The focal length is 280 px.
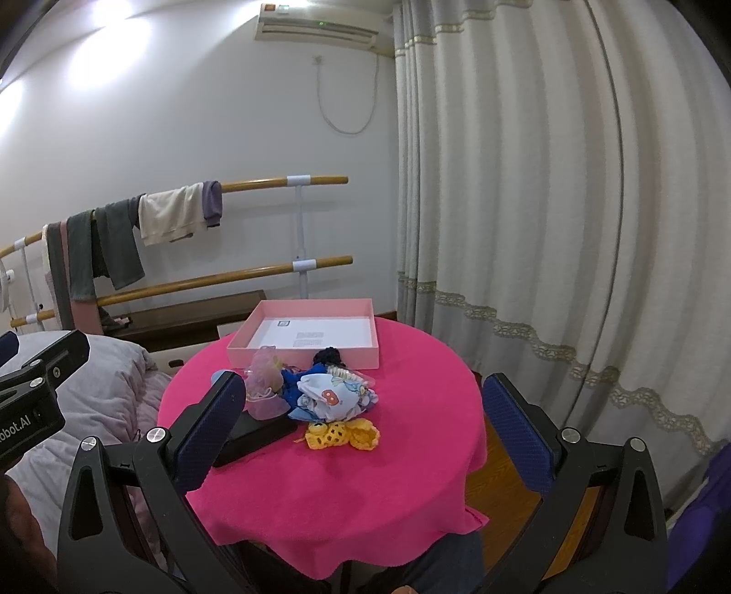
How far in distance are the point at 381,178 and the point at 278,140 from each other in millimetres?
752

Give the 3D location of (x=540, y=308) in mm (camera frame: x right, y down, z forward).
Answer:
(771, 58, 1046)

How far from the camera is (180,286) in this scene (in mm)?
1214

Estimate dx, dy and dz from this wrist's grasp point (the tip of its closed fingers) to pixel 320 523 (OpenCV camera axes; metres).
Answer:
(-0.045, 0.203, 0.092)

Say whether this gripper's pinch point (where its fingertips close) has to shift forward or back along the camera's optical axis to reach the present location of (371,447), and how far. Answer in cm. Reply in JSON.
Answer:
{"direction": "forward", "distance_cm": 18.6}

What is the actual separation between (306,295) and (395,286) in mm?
858

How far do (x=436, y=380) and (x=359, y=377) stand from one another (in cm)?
13.5

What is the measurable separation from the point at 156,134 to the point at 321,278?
4.807 feet

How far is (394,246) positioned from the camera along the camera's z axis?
2.09 meters

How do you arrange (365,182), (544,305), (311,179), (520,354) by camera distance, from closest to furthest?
(544,305), (520,354), (311,179), (365,182)

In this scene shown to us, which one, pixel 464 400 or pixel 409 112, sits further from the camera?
pixel 409 112

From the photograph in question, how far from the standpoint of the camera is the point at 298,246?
168.3 cm

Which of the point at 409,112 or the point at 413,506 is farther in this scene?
the point at 409,112

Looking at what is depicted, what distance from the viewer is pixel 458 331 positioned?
1.57m

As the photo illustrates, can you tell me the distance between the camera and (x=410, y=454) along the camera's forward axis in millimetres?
318

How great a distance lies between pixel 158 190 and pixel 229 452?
62.20 inches

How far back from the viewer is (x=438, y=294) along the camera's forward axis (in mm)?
1608

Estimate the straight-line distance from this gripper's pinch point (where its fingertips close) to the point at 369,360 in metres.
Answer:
0.37

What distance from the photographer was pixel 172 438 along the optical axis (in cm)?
7.0

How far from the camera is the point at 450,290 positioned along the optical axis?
5.083ft

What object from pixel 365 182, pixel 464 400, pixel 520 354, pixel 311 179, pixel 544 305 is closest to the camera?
pixel 464 400

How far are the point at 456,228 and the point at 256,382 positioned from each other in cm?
133.9

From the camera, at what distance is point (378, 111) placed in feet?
5.42

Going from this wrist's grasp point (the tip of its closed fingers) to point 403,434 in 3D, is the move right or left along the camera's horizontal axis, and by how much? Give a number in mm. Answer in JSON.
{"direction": "right", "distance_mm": 55}

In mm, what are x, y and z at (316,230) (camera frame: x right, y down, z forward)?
(-300, -420, 1782)

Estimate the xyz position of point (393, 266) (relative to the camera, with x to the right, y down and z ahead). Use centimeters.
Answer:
(23.7, -22.0, 214.5)

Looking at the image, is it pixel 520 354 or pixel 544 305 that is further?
pixel 520 354
